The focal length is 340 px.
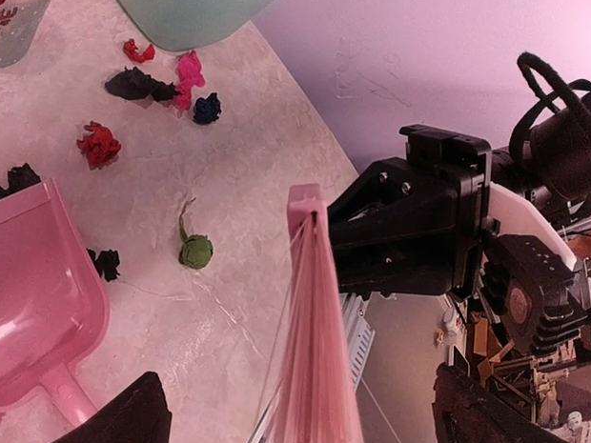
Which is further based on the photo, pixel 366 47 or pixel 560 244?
pixel 366 47

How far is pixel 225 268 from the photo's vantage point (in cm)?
35.0

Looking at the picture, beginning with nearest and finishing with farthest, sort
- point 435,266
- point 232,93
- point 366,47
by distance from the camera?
point 435,266 → point 232,93 → point 366,47

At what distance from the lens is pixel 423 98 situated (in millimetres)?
604

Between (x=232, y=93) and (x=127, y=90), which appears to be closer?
(x=127, y=90)

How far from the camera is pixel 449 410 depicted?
80mm

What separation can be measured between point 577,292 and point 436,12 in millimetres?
594

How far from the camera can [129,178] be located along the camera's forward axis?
29.5 centimetres

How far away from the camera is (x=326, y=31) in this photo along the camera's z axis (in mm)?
597

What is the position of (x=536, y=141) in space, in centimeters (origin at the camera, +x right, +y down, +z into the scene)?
(15.2, -5.1, 17.1)

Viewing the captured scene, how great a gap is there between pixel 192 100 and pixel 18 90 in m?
0.21

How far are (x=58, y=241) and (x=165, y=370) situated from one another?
141 mm

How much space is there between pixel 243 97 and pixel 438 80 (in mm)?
378

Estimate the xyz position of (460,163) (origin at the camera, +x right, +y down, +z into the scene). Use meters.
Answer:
(0.086, -0.030, 0.159)

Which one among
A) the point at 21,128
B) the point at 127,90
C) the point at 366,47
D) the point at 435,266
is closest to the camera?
the point at 435,266

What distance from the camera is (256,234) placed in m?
0.40

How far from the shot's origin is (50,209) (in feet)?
0.67

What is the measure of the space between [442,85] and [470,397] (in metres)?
0.64

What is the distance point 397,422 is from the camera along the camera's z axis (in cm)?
48.6

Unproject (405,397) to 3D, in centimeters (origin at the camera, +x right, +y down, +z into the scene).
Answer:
(19.8, 31.7, 52.8)

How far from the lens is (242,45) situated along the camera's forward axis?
0.52 meters

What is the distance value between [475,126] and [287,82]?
0.38 meters

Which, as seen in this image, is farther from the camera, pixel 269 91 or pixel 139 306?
pixel 269 91
